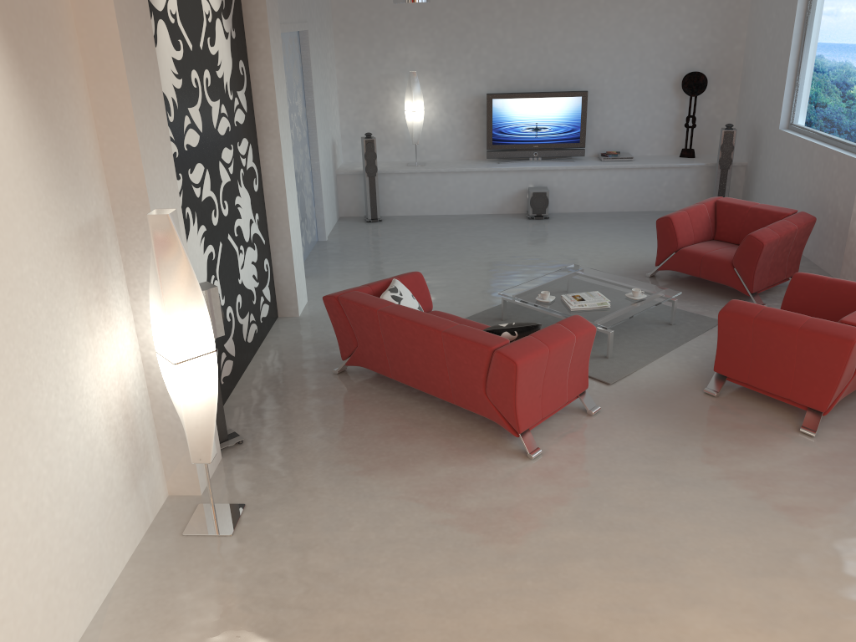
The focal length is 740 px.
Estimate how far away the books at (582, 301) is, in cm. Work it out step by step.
Endpoints: (564, 303), (608, 299)
Real size: about 37.5 cm
Size in the image = sqrt((608 - 564)^2 + (303 - 299)^2) = 44 px
Distance from the camera = focal length * real size / size in the image = 740 * 37.5 / 44 = 630.7 cm
